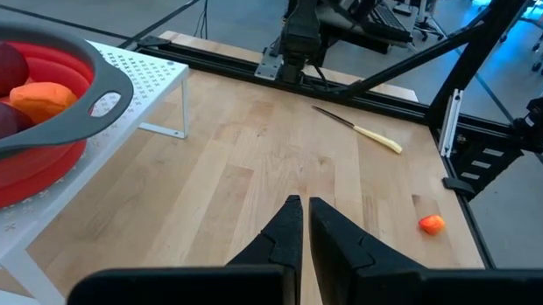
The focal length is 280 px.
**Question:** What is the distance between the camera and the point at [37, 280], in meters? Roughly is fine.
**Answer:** 0.23 meters from the camera.

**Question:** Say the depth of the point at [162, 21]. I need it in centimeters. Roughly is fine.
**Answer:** It's roughly 299 centimeters from the lens.

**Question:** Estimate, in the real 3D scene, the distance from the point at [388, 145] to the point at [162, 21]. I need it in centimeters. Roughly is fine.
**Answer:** Best guess: 309 centimeters.

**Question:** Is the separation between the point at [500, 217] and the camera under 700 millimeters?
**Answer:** nope

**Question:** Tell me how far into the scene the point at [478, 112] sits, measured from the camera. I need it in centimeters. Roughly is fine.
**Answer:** Its depth is about 260 centimeters.

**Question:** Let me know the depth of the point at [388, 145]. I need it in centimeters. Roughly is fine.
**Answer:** Depth: 58 centimeters.

